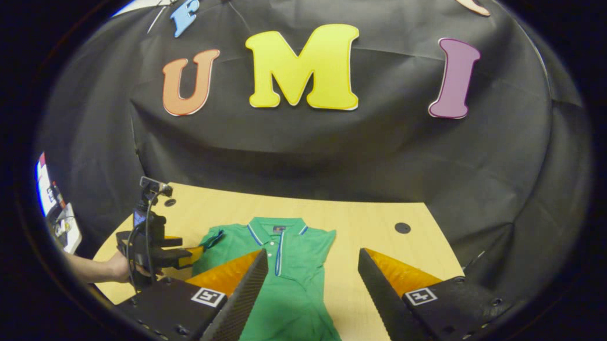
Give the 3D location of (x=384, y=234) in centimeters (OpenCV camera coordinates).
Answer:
(23.2, 21.1, 47.4)

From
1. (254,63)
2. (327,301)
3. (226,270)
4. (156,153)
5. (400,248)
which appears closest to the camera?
(226,270)

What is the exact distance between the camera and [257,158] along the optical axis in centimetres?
65.6

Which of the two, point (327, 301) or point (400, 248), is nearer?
point (327, 301)

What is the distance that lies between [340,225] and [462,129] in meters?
0.524

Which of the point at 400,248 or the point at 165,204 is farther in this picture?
the point at 165,204

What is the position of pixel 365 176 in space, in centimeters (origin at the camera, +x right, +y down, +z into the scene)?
(21.0, 2.2, 60.5)

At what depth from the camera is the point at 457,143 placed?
1.445 ft

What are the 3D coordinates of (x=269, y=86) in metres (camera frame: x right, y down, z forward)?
(-0.110, -0.297, 0.523)

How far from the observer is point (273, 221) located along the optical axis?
21.07 inches

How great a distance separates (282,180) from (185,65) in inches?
26.77

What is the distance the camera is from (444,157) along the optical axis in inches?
19.09

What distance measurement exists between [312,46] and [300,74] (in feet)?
0.356

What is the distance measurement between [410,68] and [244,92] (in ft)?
1.706

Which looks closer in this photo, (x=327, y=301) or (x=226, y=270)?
(x=226, y=270)

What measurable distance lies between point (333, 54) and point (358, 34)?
0.109 m

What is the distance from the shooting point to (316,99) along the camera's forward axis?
0.508 metres

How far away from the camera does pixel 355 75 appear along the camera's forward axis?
1.445 ft

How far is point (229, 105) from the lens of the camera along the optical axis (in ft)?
1.898

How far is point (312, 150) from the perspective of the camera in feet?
1.959

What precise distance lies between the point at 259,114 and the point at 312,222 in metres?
0.424

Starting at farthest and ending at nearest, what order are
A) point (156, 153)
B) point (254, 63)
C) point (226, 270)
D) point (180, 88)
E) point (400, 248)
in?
1. point (156, 153)
2. point (180, 88)
3. point (254, 63)
4. point (400, 248)
5. point (226, 270)

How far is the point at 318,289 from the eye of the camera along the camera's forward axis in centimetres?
32.6
